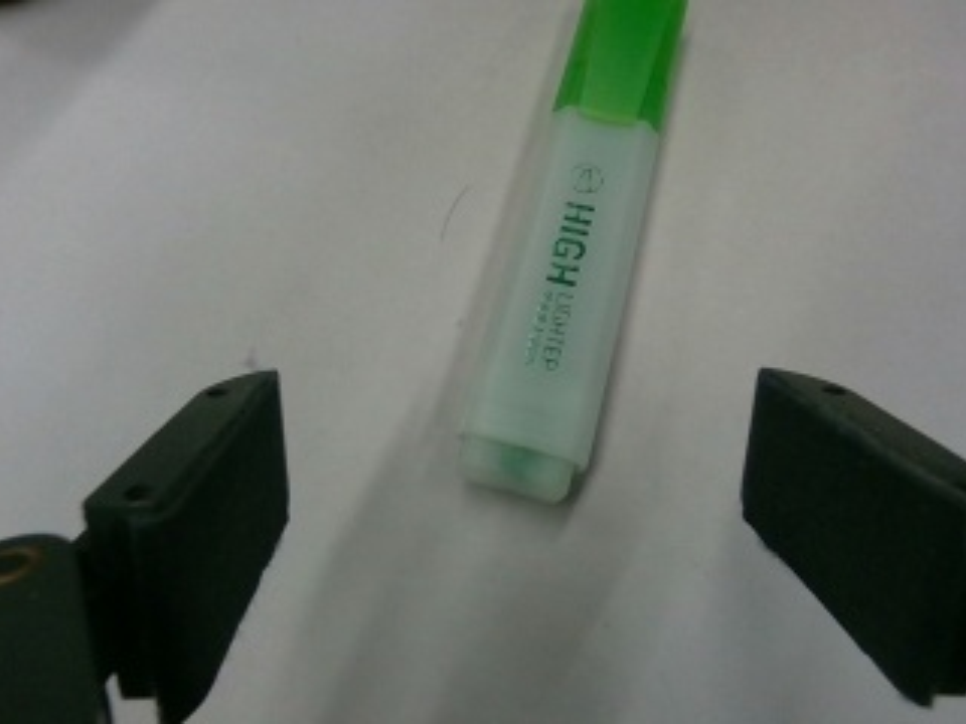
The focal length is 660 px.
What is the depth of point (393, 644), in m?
0.12
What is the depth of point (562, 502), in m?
0.13
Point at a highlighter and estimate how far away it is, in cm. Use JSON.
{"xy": [532, 405], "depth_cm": 11.8}
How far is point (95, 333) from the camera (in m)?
0.14
